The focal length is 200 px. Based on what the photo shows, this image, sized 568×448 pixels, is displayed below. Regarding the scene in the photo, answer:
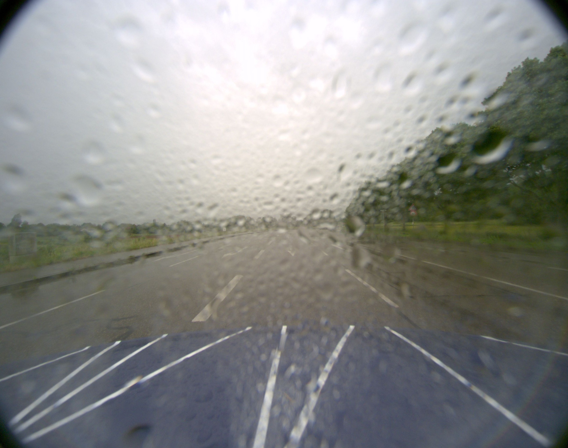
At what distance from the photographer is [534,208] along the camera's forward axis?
130ft

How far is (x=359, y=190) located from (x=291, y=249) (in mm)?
44299

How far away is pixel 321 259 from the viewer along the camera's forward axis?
30.4 ft

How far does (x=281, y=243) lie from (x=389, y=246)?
26.8ft

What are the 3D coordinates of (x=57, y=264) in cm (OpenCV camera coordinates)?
(-1010, 170, 886)

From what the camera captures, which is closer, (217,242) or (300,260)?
(300,260)

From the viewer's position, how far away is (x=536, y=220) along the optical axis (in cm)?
3812

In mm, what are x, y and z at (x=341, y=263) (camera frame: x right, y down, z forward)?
(2264, 1521, 8044)

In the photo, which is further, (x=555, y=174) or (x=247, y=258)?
(x=555, y=174)

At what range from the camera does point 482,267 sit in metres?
6.99

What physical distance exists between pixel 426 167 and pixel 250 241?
2035cm

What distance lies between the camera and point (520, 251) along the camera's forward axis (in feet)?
32.7

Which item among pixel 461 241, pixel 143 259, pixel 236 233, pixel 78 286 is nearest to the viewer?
pixel 78 286

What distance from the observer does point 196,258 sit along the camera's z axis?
11.0m

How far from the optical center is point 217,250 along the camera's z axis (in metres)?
13.7

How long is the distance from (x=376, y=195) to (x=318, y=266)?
35941 mm

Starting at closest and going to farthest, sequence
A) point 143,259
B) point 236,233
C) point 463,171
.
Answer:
point 143,259 < point 463,171 < point 236,233

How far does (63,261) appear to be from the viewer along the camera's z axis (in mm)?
9189

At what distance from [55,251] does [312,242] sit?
53.6 ft

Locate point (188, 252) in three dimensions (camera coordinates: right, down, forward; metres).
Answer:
(-6.59, 1.80, 13.58)

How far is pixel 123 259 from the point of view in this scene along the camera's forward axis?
10530mm

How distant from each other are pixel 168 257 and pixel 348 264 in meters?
9.89

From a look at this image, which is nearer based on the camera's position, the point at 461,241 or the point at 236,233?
the point at 461,241
